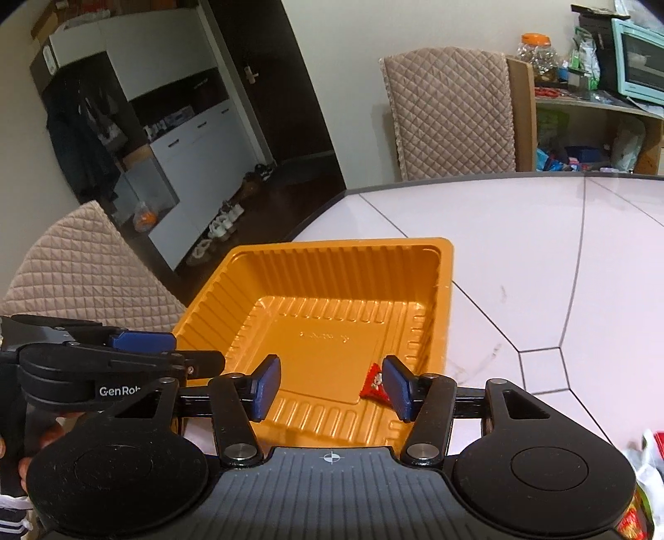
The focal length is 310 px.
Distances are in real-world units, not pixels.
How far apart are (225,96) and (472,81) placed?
2516 millimetres

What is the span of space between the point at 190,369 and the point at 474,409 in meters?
0.163

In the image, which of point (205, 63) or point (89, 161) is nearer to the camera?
point (89, 161)

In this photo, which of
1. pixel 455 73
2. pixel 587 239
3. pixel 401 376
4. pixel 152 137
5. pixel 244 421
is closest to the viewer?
pixel 244 421

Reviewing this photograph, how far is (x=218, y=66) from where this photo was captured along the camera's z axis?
7.445ft

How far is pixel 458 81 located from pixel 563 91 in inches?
14.43

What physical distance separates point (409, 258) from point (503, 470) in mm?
265

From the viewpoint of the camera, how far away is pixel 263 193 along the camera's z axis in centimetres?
264.4

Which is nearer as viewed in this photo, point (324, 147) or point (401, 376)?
point (401, 376)

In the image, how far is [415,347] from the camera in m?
0.288

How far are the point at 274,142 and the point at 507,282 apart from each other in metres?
3.089

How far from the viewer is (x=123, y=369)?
0.375 ft

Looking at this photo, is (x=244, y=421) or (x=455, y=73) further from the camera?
(x=455, y=73)

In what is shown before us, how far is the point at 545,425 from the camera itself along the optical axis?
0.057 m

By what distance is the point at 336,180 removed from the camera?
7.685 feet

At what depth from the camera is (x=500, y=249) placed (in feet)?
1.136

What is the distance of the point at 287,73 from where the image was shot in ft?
7.676

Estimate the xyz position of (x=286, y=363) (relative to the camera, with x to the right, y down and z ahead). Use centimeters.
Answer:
(-4.7, 8.1, 32.0)

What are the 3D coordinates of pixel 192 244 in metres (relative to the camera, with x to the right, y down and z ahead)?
(-1.030, -0.315, 2.144)

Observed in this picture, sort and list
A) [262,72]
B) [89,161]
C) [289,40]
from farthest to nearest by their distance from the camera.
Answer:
[262,72], [289,40], [89,161]

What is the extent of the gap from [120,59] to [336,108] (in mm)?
1623

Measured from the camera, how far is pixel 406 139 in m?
0.976

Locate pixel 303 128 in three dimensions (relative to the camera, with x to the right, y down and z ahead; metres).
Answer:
(-0.267, -1.521, 2.711)
